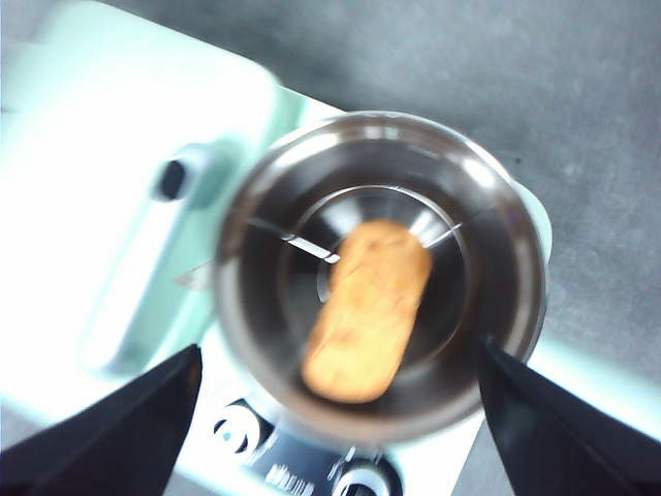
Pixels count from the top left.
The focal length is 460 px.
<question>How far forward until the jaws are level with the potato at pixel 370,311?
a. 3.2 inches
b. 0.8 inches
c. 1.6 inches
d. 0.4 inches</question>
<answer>a.</answer>
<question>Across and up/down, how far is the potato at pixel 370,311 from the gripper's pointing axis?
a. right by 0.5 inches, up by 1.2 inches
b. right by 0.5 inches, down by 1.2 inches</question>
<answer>b.</answer>
